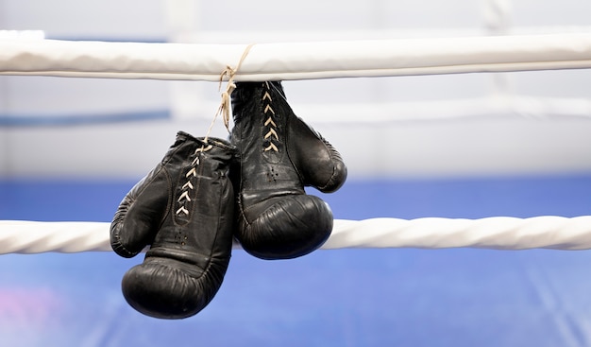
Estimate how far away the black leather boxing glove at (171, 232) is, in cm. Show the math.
Opposite edges: (180, 131), (168, 319)
True span ~ 28.1 cm
Span in the image = sqrt((180 - 168)**2 + (319 - 131)**2) = 188 px
Focal length ~ 1960 px
Distance from the camera = focal length * true span / span in the image = 1960 * 28.1 / 188 = 293.0 cm
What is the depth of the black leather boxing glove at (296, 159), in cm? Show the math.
Opposite edges: (279, 82), (289, 258)
True span ~ 26.9 cm
Span in the image = sqrt((289 - 279)**2 + (258 - 82)**2) = 176 px
Distance from the camera = focal length * true span / span in the image = 1960 * 26.9 / 176 = 299.6 cm
